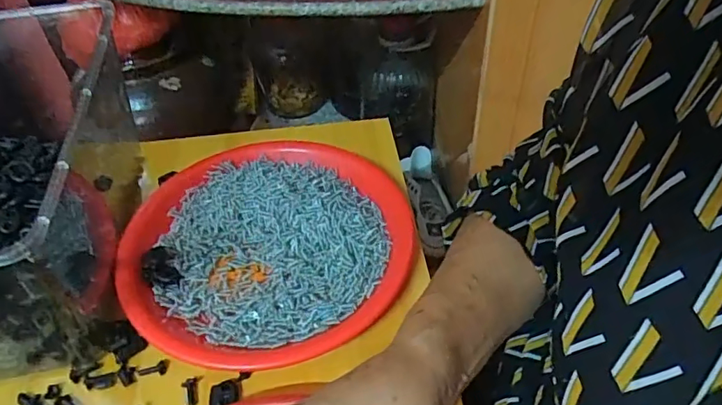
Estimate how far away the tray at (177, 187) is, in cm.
42.9
